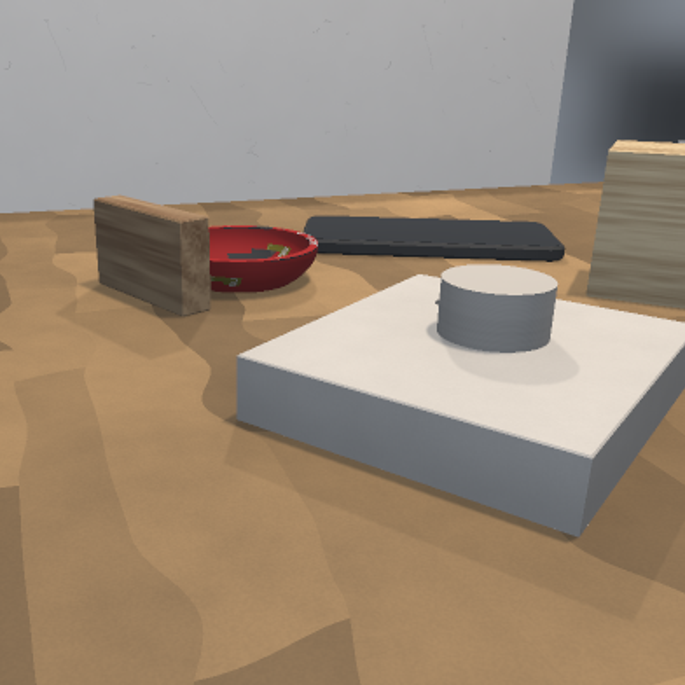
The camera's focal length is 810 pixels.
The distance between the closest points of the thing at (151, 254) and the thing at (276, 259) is 5 mm.
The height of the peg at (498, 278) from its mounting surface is 18 mm.
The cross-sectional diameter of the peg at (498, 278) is 35 mm.
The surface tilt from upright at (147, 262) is 0°.
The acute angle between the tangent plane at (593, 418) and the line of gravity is 90°.
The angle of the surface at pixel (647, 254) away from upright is 0°.
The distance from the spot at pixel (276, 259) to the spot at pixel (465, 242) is 128 mm.
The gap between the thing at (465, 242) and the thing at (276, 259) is 24 mm.
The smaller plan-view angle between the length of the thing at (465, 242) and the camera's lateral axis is 2°.
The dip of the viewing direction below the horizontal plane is 20°.
